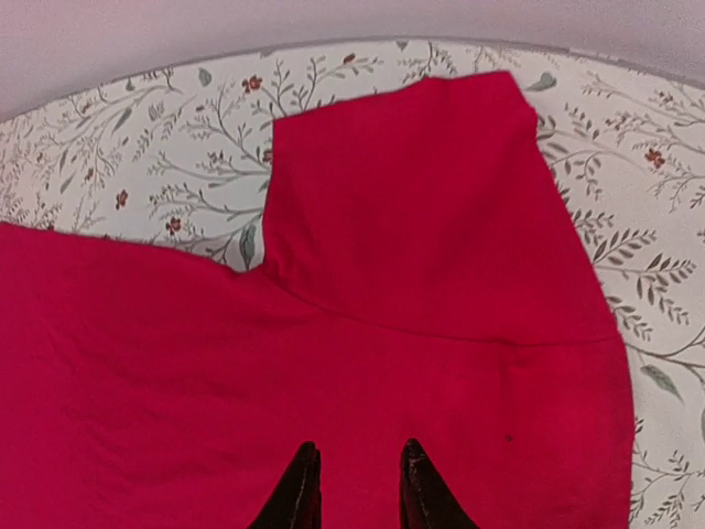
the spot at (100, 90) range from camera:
13.0 inches
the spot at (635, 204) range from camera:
7.2 inches
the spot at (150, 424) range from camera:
8.6 inches
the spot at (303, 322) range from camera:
8.2 inches
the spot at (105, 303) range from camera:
9.8 inches
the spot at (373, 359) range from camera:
7.7 inches
